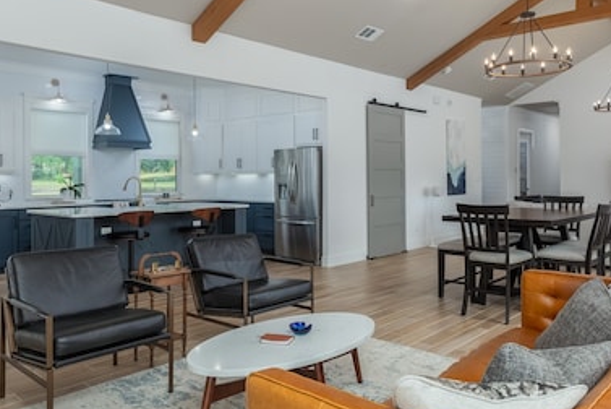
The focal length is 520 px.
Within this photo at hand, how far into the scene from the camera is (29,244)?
678 centimetres

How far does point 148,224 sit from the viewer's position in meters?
5.99

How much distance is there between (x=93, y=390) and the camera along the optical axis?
3.05 metres

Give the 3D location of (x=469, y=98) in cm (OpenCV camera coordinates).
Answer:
(317, -206, 995)

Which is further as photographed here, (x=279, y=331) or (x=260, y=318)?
(x=260, y=318)

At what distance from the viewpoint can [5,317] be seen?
287 cm

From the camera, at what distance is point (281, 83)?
6270 mm

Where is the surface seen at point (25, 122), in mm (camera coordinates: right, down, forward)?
(-4025, -1186, 7475)

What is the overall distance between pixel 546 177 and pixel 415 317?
10.4 metres

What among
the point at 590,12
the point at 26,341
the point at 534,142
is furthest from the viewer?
the point at 534,142

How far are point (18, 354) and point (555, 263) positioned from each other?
4828 mm

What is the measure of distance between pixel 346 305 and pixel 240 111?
4.63 metres

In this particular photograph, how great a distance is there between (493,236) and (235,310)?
2.54 m

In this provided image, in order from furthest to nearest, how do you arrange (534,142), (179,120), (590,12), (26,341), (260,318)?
(534,142) > (179,120) > (590,12) > (260,318) > (26,341)

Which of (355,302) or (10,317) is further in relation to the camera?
(355,302)

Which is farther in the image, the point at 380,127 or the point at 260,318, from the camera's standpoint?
the point at 380,127

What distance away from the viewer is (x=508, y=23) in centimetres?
744

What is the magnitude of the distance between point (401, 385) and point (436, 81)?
328 inches

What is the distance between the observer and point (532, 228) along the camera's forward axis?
4.90 metres

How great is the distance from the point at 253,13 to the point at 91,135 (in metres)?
4.09

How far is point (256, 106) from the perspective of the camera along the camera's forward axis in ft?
27.1

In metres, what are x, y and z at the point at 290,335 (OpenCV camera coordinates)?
(-0.07, 0.68, 2.77)

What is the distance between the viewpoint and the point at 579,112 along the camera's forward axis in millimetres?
10229
